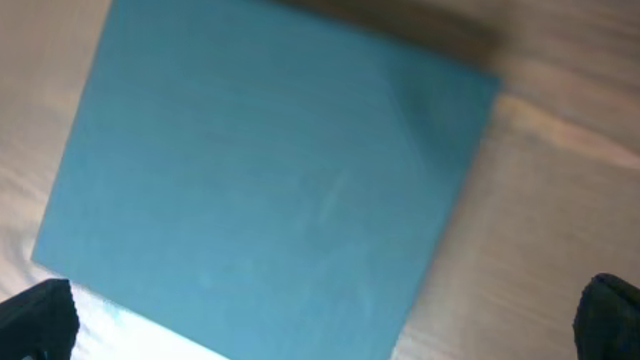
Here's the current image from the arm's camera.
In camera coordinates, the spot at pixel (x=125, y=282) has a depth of 248 millimeters.
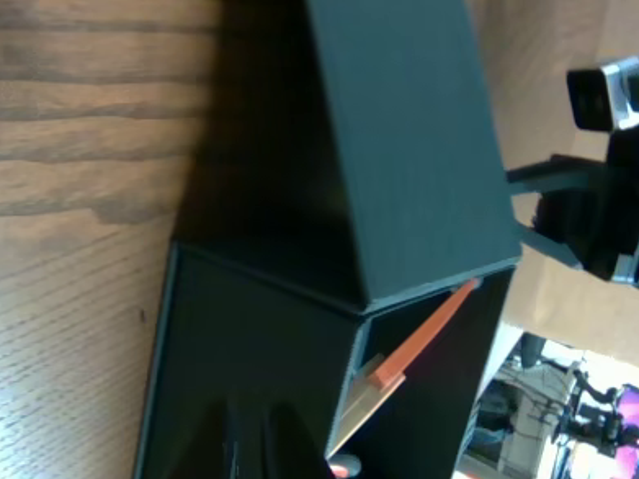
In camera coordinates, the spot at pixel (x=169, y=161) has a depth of 181 millimeters.
